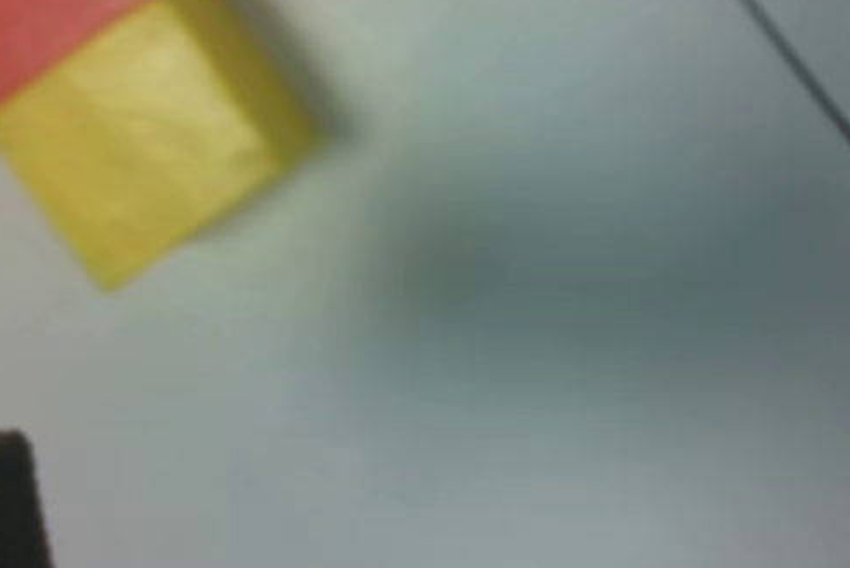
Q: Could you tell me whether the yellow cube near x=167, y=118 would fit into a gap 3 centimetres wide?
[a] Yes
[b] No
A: b
